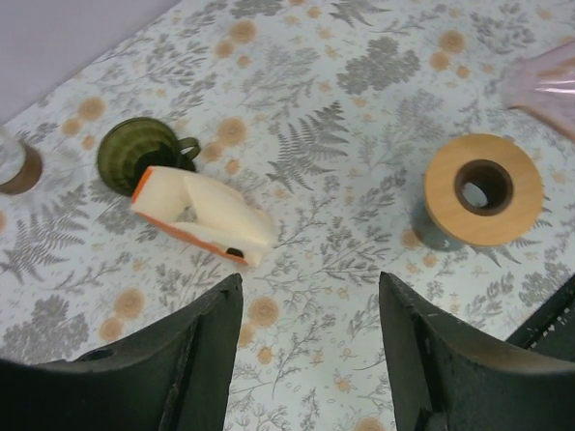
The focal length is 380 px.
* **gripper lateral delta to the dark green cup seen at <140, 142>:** Left: 0.227 metres
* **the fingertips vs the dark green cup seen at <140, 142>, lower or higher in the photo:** Lower
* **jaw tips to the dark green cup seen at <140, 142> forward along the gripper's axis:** 0.333 metres
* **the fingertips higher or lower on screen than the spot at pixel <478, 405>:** Higher
